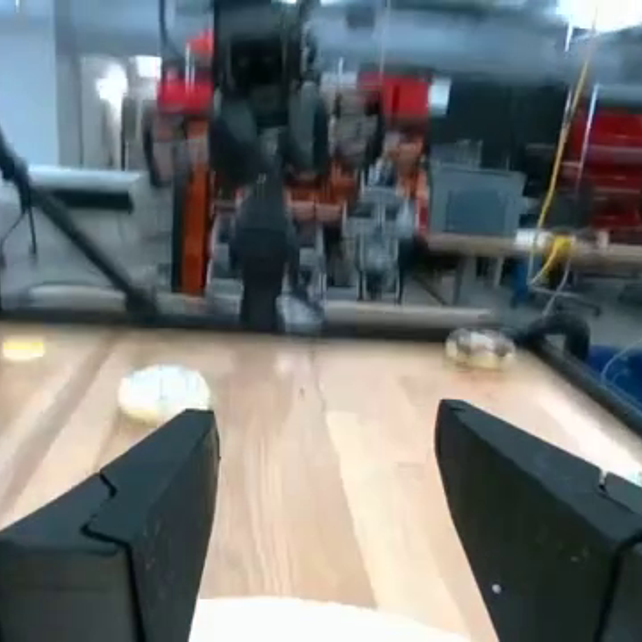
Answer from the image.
[INFO] the white-iced donut left-right relation to gripper: left
[INFO] remaining TCP advance to the white-iced donut (inches): 14.1
